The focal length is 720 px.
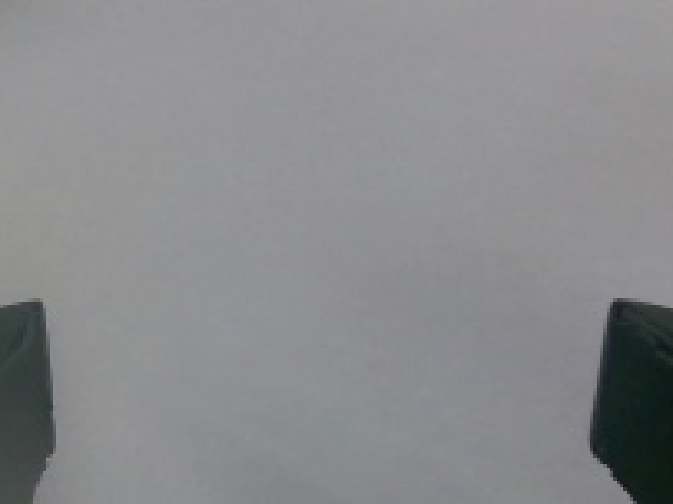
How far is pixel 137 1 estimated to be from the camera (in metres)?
0.321

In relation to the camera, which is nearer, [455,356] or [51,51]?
[455,356]

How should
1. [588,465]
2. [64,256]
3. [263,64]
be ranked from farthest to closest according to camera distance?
1. [263,64]
2. [64,256]
3. [588,465]

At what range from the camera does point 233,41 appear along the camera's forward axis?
28.9 cm

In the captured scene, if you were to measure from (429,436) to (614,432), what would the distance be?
70 mm

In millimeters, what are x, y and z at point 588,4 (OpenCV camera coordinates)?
(94, -93, 290)

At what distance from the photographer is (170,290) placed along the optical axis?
19.5 cm

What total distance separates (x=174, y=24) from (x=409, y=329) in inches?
7.37

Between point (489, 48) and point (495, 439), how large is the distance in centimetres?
16.1

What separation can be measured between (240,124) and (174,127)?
2.3 centimetres

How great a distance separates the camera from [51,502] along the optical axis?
5.97 inches

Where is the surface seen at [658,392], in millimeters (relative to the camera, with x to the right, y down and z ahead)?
(37, 17, 88)

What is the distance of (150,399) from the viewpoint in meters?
0.170

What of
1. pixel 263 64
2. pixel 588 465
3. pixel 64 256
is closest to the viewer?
pixel 588 465

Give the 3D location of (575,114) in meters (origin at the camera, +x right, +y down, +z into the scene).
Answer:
(0.075, -0.043, 0.241)

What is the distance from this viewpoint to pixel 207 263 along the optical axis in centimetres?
20.2

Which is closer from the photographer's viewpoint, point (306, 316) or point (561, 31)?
point (306, 316)

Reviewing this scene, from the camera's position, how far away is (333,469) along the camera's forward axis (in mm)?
156

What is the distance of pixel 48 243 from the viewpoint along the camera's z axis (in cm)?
21.1

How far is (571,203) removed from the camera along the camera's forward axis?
0.212 m

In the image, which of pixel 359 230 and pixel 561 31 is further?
pixel 561 31

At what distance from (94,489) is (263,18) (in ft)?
0.691

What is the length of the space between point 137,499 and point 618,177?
0.525 feet
